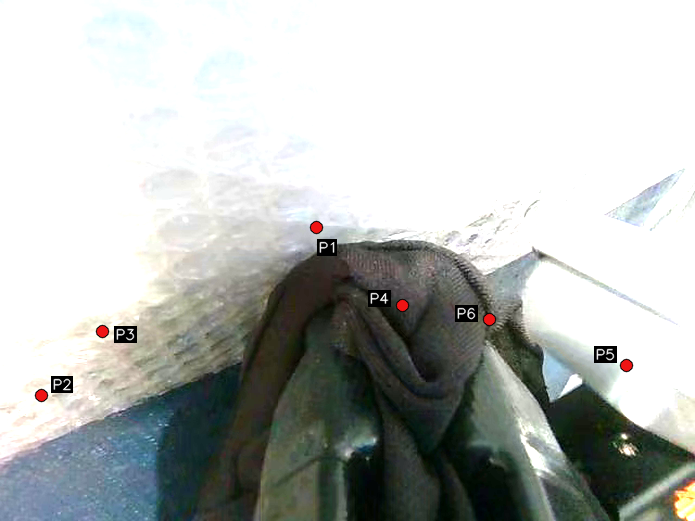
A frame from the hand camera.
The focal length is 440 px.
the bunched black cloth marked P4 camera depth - 6.8 centimeters
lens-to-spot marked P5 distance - 7.0 centimeters
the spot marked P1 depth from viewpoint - 8.3 centimeters
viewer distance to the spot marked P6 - 6.8 centimeters
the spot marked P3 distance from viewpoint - 8.0 centimeters
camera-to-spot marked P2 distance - 8.7 centimeters
